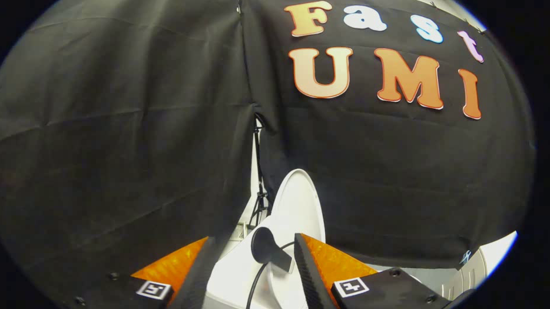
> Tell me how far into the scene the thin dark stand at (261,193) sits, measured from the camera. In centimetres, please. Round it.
152 cm
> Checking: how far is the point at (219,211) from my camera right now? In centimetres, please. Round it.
106 cm
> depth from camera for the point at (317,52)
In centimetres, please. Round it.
96 cm
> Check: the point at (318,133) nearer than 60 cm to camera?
no
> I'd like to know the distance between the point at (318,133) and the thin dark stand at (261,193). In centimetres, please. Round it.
73 cm
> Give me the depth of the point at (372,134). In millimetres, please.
974 mm
